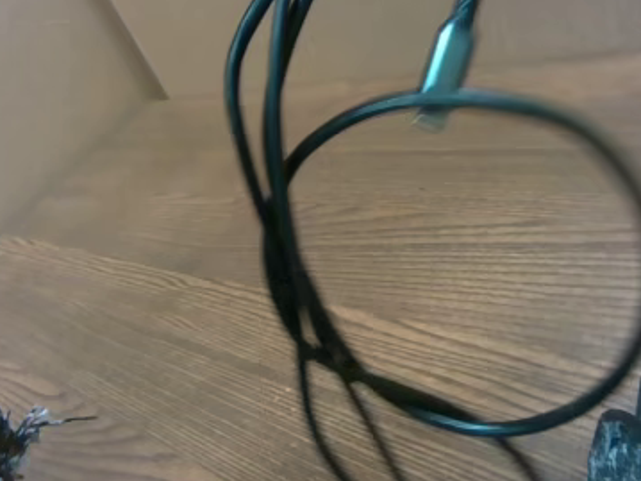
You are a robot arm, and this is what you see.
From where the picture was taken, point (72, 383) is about 56.5 centimeters away.
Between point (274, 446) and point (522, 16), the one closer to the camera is point (274, 446).
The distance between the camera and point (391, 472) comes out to 36.7 centimeters.
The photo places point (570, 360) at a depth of 37.5 centimeters.
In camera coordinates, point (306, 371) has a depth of 45.6 centimeters.
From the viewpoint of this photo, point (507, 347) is 39.9 centimeters away.
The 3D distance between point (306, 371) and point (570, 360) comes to 19.1 centimeters.
